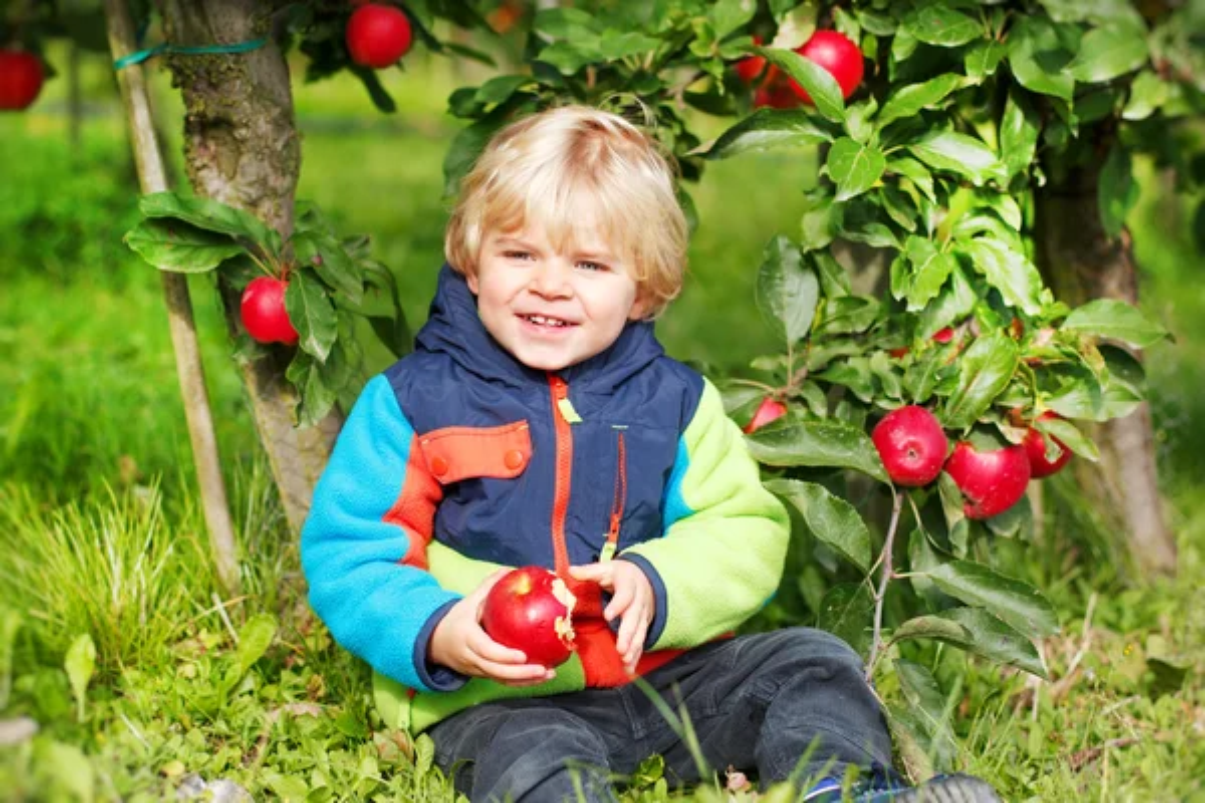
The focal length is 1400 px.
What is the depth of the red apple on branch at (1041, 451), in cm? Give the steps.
Edge pixels: (1038, 418), (1058, 472)
True size ≈ 10.3 cm
Size in pixels = sqrt((1058 - 1038)^2 + (472 - 418)^2) = 58 px
Distance from the camera = focal length * true size / size in pixels = 1400 * 10.3 / 58 = 248.6 cm
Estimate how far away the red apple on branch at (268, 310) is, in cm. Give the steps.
Edge pixels: (268, 275), (268, 344)
True size ≈ 11.5 cm
Size in pixels = 344 - 275 = 69 px
Distance from the camera = focal length * true size / size in pixels = 1400 * 11.5 / 69 = 233.3 cm
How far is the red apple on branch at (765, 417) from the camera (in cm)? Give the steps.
Edge pixels: (743, 428), (786, 406)
True size ≈ 8.5 cm
Size in pixels = sqrt((786 - 743)^2 + (428 - 406)^2) = 48 px
Distance from the camera = focal length * true size / size in pixels = 1400 * 8.5 / 48 = 247.9 cm
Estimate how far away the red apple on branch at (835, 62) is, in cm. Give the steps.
Edge pixels: (790, 79), (863, 79)
True size ≈ 13.2 cm
Size in pixels = 863 - 790 = 73 px
Distance from the camera = focal length * true size / size in pixels = 1400 * 13.2 / 73 = 253.2 cm
